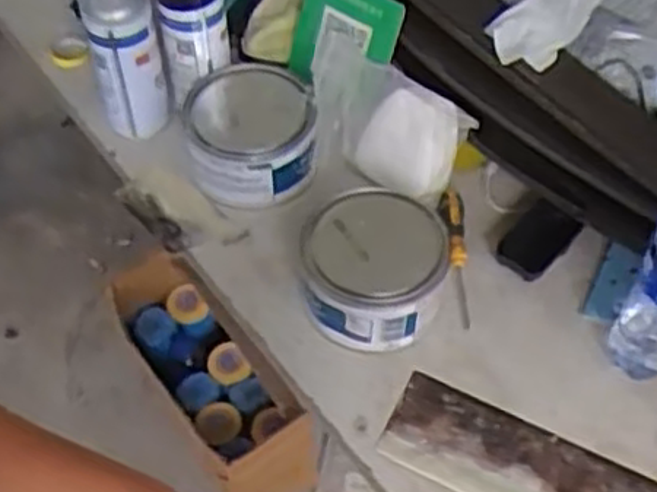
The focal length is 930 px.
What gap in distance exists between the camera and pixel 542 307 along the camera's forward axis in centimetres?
86.5

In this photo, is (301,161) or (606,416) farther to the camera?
(301,161)

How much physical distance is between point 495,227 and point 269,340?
0.837ft

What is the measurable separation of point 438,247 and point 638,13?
1.156 feet

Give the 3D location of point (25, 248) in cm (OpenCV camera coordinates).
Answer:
(-57.1, 0.6, 178.2)

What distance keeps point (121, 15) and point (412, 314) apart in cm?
39.4

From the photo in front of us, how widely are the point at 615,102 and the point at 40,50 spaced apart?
641mm

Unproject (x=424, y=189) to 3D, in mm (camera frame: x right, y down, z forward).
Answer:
(94, -56, 909)

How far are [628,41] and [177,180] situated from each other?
47.5 cm

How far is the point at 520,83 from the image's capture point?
0.923 meters

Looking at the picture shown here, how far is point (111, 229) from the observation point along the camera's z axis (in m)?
1.781

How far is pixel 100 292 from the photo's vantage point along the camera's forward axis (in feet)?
5.687

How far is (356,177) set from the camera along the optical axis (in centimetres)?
95.5

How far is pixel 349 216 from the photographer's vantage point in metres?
0.826

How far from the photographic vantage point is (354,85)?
942 millimetres

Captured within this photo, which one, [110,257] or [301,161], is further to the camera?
[110,257]

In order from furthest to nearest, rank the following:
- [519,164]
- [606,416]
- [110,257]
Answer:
[110,257] → [519,164] → [606,416]

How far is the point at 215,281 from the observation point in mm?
899

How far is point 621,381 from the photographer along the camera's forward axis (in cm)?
81.5

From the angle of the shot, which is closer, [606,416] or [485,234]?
[606,416]

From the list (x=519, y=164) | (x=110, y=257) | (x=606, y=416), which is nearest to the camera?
(x=606, y=416)

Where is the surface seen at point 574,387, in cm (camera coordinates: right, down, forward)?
(21.8, 12.5, 81.1)

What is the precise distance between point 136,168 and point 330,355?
29.0 cm
